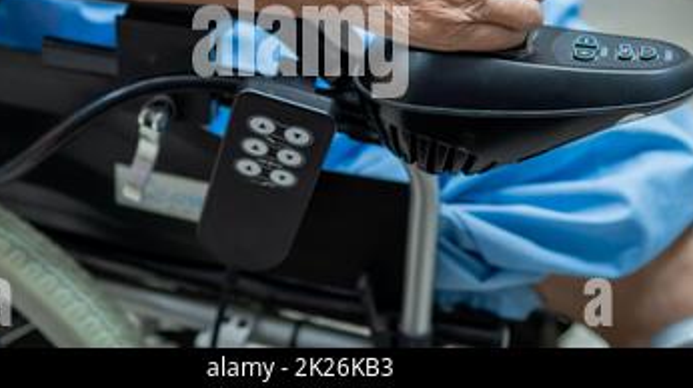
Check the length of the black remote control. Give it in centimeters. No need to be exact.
Around 12 centimeters
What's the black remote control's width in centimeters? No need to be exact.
Around 6 centimeters
